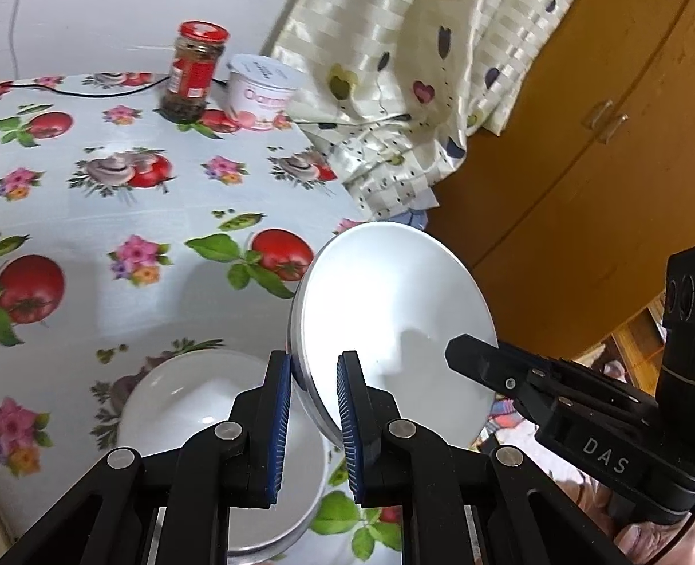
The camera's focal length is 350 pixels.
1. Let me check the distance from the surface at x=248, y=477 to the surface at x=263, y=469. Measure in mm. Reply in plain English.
roughly 4 mm
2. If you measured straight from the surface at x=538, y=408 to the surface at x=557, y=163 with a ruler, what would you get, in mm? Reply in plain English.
I get 878 mm.
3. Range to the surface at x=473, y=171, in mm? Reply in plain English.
969 mm.
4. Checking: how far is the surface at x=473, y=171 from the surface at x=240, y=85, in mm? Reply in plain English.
They're about 770 mm apart.
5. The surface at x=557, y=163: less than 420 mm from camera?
No
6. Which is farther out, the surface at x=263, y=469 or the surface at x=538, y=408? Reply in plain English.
The surface at x=538, y=408 is deeper.
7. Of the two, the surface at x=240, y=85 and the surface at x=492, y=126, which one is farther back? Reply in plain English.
The surface at x=492, y=126 is the more distant one.
